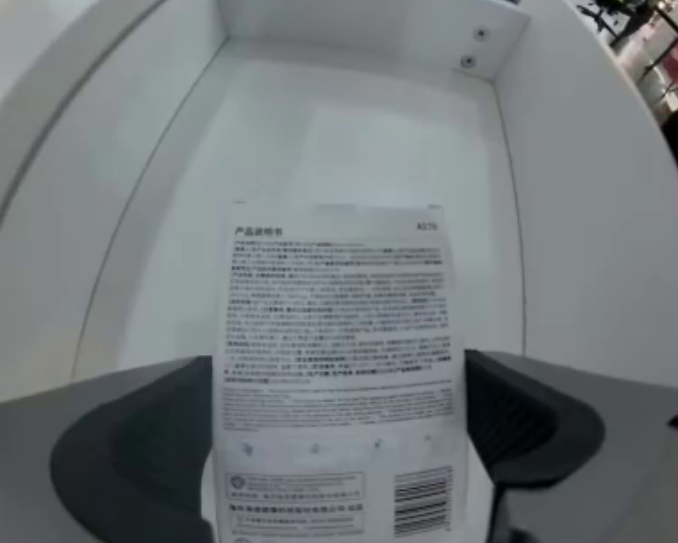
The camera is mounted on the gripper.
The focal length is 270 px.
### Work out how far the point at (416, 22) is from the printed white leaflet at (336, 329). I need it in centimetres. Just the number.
26.1

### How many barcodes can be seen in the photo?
There is one barcode.

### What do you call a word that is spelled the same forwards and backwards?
A palindrome

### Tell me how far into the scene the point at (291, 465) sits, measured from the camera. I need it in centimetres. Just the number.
8.5

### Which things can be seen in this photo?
In view are a white printed package or sheet with a barcode, a white bin or tray with tall sides, two dark gripper fingers, and two screw heads.

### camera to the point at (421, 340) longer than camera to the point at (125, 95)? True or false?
false

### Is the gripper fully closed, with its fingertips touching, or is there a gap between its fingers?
The gripper is not fully closed, as there is a wide gap between its fingers.

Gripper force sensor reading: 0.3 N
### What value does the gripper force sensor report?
The gripper force sensor reports 0.3 N.

